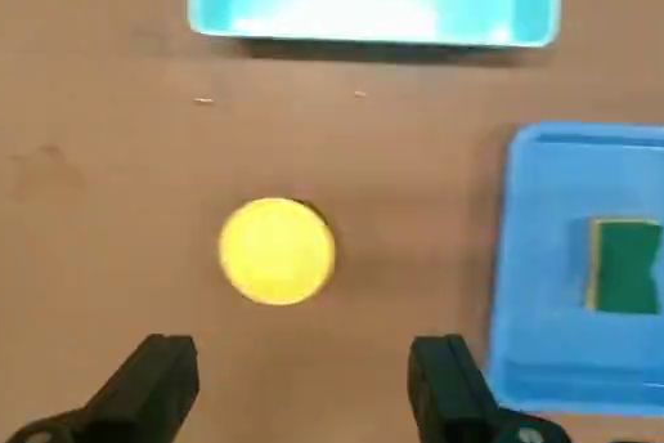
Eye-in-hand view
Which way, right or left, should you tell someone standing behind the camera and facing the same way to turn so the sponge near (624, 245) is straight ahead?
Right.

Would the sponge be on the left or right hand side of a person facing the camera head-on?
Left.

